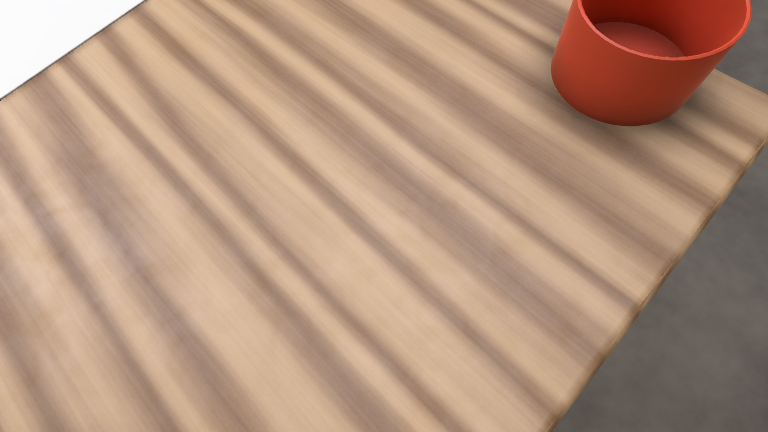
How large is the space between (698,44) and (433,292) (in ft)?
1.02

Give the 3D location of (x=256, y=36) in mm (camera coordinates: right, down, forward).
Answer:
(-135, -190, 448)

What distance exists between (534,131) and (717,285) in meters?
0.95

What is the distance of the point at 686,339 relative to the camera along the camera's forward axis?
0.97 meters

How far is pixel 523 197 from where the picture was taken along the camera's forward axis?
34.4 centimetres

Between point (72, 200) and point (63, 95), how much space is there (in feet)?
0.44

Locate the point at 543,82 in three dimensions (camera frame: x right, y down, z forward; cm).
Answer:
(14.6, -12.2, 38.9)

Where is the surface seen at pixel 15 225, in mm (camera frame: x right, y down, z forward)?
(-330, 9, 380)

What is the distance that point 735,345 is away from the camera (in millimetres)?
951

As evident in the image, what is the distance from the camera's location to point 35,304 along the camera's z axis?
34.6 centimetres

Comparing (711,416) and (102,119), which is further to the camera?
(711,416)

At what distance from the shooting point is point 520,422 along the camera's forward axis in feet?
0.92

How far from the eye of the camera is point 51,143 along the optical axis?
0.41 m

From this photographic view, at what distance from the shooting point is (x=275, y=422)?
293mm

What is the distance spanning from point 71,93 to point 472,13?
42.2 cm

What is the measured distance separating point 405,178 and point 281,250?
119 millimetres

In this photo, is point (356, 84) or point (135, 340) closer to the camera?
point (135, 340)

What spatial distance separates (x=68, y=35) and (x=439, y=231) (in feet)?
1.54

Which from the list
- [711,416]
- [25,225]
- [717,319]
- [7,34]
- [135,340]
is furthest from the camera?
[717,319]

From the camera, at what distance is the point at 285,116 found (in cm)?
40.1

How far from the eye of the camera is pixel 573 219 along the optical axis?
0.33m

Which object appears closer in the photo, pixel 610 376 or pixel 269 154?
pixel 269 154

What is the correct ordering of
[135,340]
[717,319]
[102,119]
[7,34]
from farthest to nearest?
[717,319], [7,34], [102,119], [135,340]
